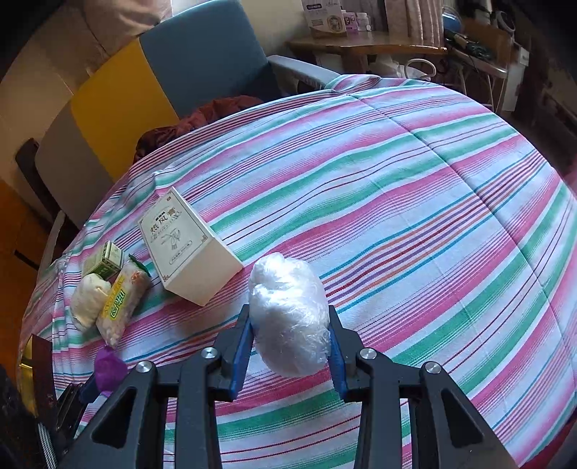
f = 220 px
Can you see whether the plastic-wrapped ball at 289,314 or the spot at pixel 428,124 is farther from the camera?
That's the spot at pixel 428,124.
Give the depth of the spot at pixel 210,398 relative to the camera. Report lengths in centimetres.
Maybe 5.8 cm.
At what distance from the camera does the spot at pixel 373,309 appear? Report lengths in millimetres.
Around 140 mm.
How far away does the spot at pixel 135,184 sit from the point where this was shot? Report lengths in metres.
It's 0.297 m away.
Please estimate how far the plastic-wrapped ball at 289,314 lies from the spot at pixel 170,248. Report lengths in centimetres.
Close to 10.7 cm.
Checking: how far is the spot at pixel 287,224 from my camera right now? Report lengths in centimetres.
Around 19.1 cm.
